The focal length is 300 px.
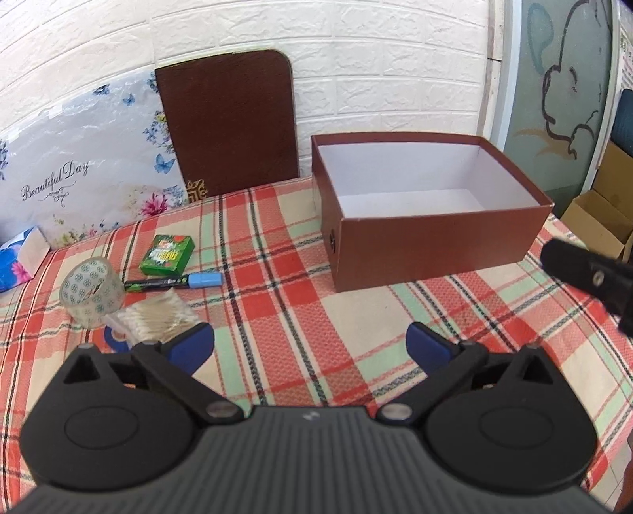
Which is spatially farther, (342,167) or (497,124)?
(497,124)

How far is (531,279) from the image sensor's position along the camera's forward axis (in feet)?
1.024

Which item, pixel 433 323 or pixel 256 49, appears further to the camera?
pixel 256 49

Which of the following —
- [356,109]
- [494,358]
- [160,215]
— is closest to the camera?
[494,358]

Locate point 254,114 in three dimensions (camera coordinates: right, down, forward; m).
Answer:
(-0.087, -0.225, 0.430)

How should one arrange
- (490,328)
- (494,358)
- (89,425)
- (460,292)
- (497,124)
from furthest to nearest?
(497,124)
(460,292)
(490,328)
(494,358)
(89,425)

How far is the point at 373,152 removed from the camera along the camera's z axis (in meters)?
0.392

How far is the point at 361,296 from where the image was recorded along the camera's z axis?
0.315 metres

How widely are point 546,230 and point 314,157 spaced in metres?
0.397

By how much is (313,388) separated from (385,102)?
1.679ft

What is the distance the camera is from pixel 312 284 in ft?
1.086

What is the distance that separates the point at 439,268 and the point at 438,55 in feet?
1.530

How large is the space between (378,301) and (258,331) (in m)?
0.130

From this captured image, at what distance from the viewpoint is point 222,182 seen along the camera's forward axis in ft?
1.592

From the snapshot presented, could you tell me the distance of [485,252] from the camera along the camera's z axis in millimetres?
307

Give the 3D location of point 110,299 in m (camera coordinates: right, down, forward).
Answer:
(-0.239, 0.052, 0.295)

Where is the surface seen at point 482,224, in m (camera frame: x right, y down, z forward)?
(0.180, -0.032, 0.266)

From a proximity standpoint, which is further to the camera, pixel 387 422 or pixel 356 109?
pixel 356 109

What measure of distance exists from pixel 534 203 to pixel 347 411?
1.279 feet

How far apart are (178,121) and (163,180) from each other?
10.5cm

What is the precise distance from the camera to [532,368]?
69 millimetres

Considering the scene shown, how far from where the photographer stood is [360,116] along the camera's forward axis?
51.2 cm

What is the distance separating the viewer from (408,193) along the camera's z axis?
45.1 centimetres
